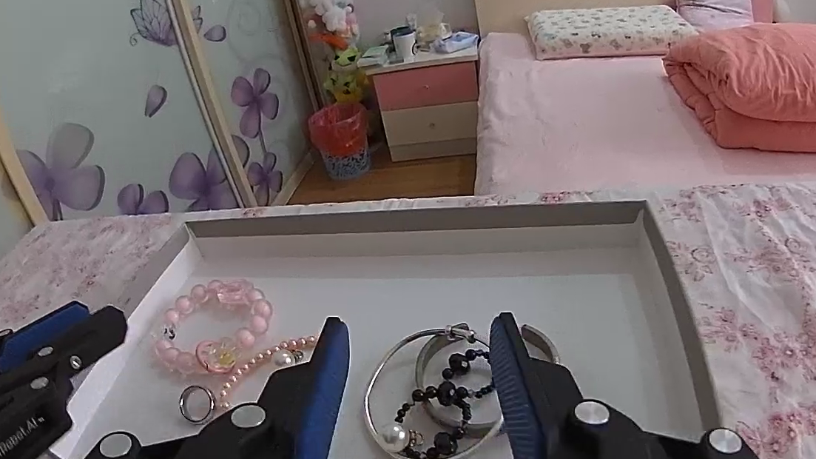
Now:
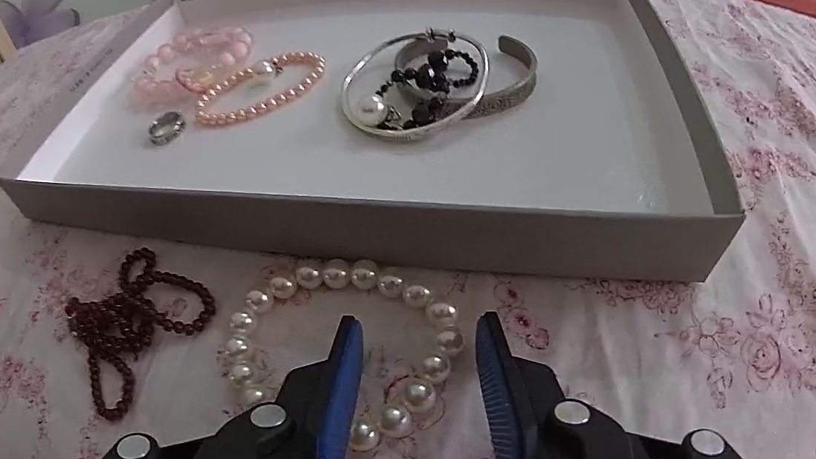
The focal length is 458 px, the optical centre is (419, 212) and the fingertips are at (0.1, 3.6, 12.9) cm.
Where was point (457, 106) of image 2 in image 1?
[478, 436]
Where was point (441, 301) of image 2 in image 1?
out of view
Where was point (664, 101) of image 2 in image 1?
[683, 381]
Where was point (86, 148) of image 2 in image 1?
[114, 402]
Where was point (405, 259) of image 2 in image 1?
out of view
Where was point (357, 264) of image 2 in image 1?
out of view
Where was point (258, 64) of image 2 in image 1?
[277, 348]
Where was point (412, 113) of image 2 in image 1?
[434, 440]
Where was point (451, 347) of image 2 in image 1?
out of view
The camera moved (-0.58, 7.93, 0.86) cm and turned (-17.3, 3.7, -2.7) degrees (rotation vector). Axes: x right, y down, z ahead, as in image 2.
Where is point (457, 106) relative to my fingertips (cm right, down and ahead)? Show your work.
In image 1: (478, 436)
Lens distortion: too large to triangulate
Estimated depth ~ 18.5 cm
Right of the camera = (x - centre x) * depth / focal length = (457 - 419) * 18.5 / 458 = 1.5 cm
Down from the camera = (y - centre y) * depth / focal length = (106 - 212) * 18.5 / 458 = -4.3 cm
From the fingertips = (right, down, depth) - fingertips = (1.5, -4.3, 18.5) - (0.1, 3.6, 12.9) = (1.4, -7.9, 5.6) cm
Is that point where the fingertips would close? no
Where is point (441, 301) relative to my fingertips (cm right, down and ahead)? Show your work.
In image 1: out of view, so can't triangulate
Estimated depth ~ 13.7 cm
Right of the camera = (x - centre x) * depth / focal length = (441 - 419) * 13.7 / 458 = 0.7 cm
Down from the camera = (y - centre y) * depth / focal length = (301 - 212) * 13.7 / 458 = 2.7 cm
From the fingertips = (right, down, depth) - fingertips = (0.7, 2.7, 13.7) - (0.1, 3.6, 12.9) = (0.6, -0.9, 0.8) cm
Is that point where the fingertips would close? maybe
